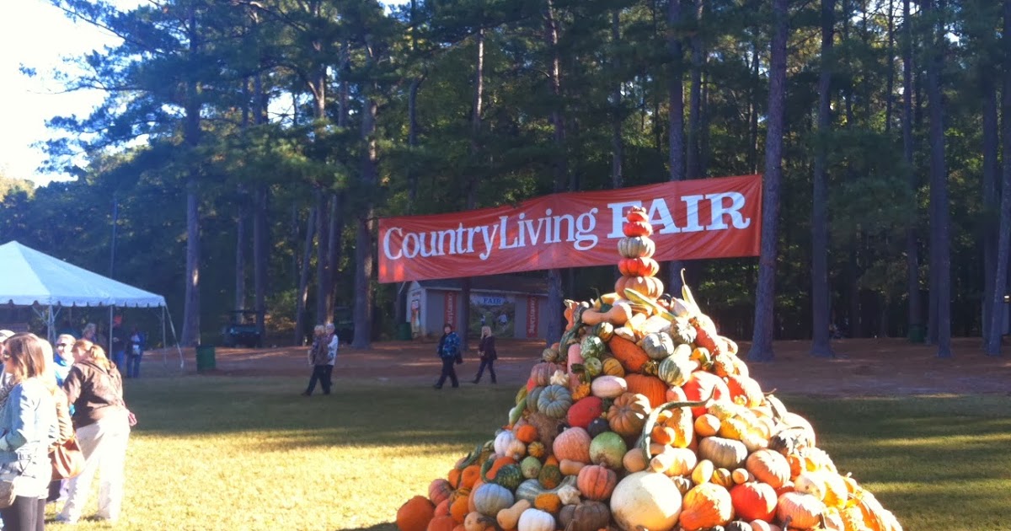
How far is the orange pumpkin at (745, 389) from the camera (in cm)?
644.5
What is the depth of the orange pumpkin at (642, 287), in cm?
693.4
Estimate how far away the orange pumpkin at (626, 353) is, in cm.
619.1
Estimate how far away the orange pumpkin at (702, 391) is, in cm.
608.2
